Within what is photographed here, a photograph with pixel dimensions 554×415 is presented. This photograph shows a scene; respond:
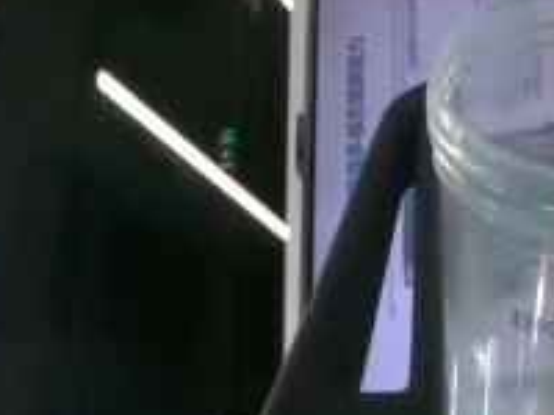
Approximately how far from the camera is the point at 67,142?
4715 mm

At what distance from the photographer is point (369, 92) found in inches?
126.79

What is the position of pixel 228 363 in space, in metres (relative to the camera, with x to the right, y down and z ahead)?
(-0.248, 0.910, 5.496)

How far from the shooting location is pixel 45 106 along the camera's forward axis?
4.63 metres

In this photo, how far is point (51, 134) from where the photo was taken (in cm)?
465.2

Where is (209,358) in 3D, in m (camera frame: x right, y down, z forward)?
(-0.350, 0.855, 5.381)

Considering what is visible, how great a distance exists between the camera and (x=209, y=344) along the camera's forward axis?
5383 mm

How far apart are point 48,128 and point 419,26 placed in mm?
2134

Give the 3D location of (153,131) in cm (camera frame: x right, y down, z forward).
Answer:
(-63.2, -41.9, 508.6)

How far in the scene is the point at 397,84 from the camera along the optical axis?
10.465 ft

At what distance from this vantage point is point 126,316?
16.227 feet

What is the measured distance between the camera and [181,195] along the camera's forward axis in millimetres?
5245

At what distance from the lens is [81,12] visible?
4804mm

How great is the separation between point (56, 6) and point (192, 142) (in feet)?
3.50
